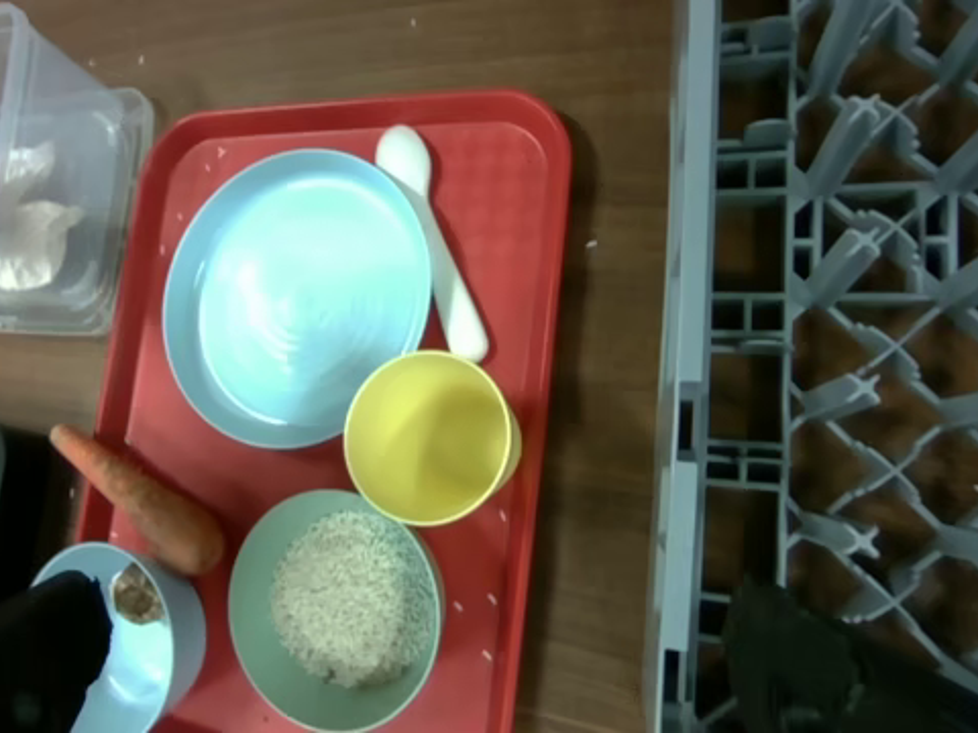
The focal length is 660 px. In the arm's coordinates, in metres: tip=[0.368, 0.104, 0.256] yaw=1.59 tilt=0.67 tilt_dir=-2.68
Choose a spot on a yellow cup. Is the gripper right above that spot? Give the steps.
Yellow cup: pixel (432, 434)
Where the gripper would land: (577, 516)
Offset right in the image: about -0.074 m
Offset up in the image: about 0.043 m
Image right, in the arm's axes = (cos(yaw), sin(yaw)) = (cos(1.59), sin(1.59)) = (-0.019, 1.000)
Image up, in the arm's axes = (-sin(yaw), cos(yaw)) = (-1.000, -0.019)
Move = offset right * image right + offset up * image up = -0.074 * (-0.019, 1.000) + 0.043 * (-1.000, -0.019) = (-0.042, -0.075) m
Target = tip + move = (0.368, 0.104) + (-0.042, -0.075) = (0.326, 0.029) m
Distance to move = sqrt((-0.042)^2 + (-0.075)^2) = 0.086 m
Lined up (within 0.02 m)? 0.086 >= 0.02, so no
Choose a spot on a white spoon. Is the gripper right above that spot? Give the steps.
White spoon: pixel (402, 149)
Where the gripper would land: (577, 516)
Offset right in the image: about -0.093 m
Offset up in the image: about 0.214 m
Image right, in the arm's axes = (cos(yaw), sin(yaw)) = (cos(1.59), sin(1.59)) = (-0.019, 1.000)
Image up, in the arm's axes = (-sin(yaw), cos(yaw)) = (-1.000, -0.019)
Move = offset right * image right + offset up * image up = -0.093 * (-0.019, 1.000) + 0.214 * (-1.000, -0.019) = (-0.212, -0.097) m
Target = tip + move = (0.368, 0.104) + (-0.212, -0.097) = (0.156, 0.007) m
Distance to move = sqrt((-0.212)^2 + (-0.097)^2) = 0.233 m
Lined up (within 0.02 m)? 0.233 >= 0.02, so no
